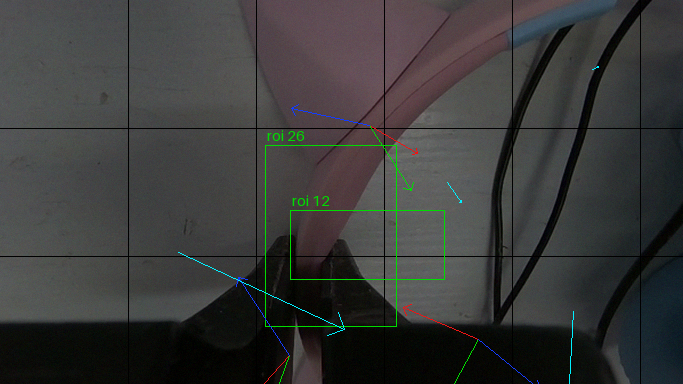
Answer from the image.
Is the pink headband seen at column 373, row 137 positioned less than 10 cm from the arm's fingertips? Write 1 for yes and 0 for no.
1
